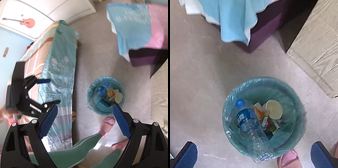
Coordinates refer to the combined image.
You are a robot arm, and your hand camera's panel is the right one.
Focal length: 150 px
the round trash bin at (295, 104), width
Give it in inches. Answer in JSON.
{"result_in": 9.7}
